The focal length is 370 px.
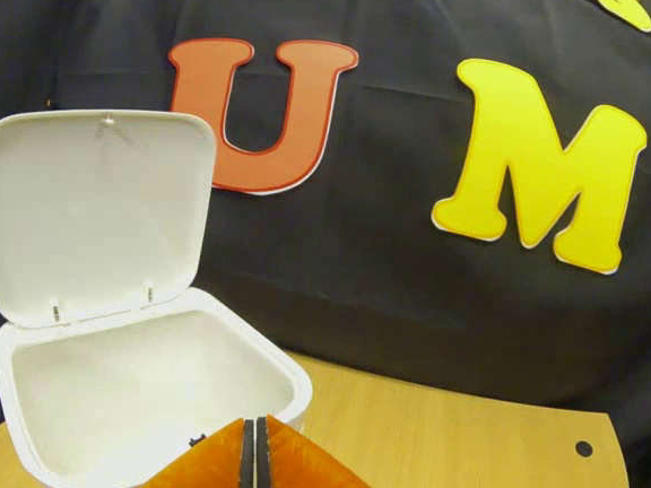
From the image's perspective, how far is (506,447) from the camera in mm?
460

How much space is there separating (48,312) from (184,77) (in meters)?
0.495

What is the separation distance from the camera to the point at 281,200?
53.3cm

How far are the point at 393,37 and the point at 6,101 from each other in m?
0.723

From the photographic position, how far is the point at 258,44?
0.496 m

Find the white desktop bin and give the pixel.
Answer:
[131,411]

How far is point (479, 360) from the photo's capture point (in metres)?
0.548

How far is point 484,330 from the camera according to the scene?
522 millimetres

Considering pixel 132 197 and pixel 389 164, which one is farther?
pixel 389 164

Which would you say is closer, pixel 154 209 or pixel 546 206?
pixel 154 209

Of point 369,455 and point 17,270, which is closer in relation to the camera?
point 17,270

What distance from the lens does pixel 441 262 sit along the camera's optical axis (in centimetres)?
50.7

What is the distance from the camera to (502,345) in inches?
20.71

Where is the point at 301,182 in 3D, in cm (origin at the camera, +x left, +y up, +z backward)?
(3.4, 10.3, -52.3)

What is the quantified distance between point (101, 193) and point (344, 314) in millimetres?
422

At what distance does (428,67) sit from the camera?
45.8cm

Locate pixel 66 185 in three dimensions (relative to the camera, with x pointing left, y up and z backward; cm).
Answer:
(17.4, 5.0, -19.8)

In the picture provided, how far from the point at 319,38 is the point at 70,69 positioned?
528mm
